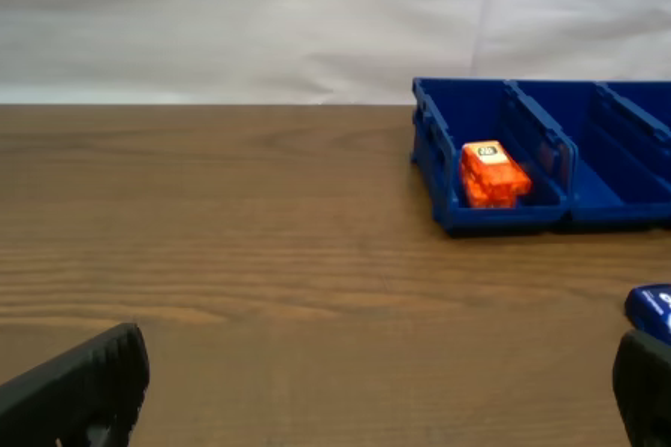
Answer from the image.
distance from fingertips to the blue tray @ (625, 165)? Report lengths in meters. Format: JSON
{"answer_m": 0.426}
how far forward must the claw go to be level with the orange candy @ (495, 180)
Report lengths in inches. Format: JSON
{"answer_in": 11.4}
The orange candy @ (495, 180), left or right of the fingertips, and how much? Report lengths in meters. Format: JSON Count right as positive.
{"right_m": 0.083}
